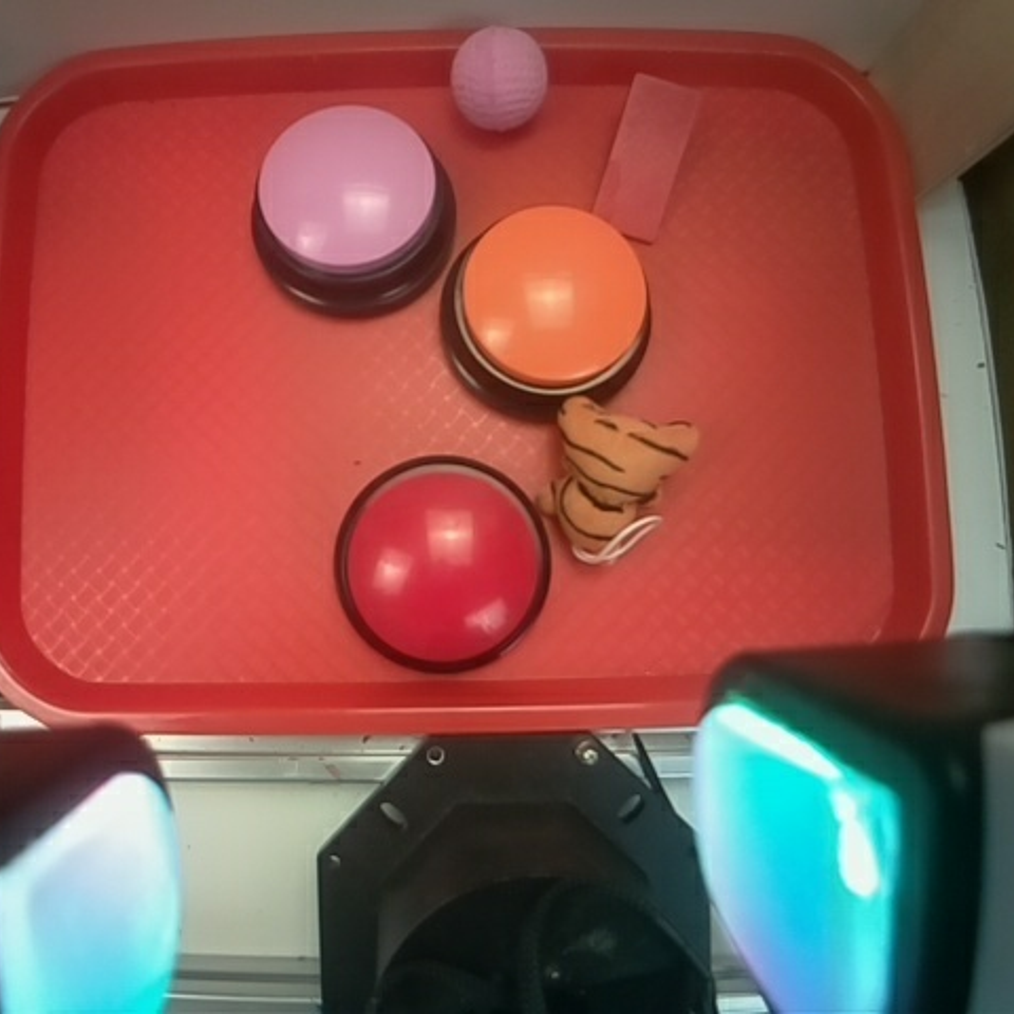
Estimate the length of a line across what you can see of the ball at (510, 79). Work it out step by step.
True span ≈ 4.2 cm
Edges: (451, 79), (548, 79)
Apparent span = 548 - 451 = 97 px
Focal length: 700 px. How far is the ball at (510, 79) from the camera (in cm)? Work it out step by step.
Depth = focal length * true span / apparent span = 700 * 4.2 / 97 = 30.3 cm
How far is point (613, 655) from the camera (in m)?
0.31
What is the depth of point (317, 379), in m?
0.32
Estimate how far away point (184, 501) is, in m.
0.31
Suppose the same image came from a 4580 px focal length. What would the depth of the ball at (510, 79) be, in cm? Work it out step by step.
Depth = focal length * true span / apparent span = 4580 * 4.2 / 97 = 198.3 cm
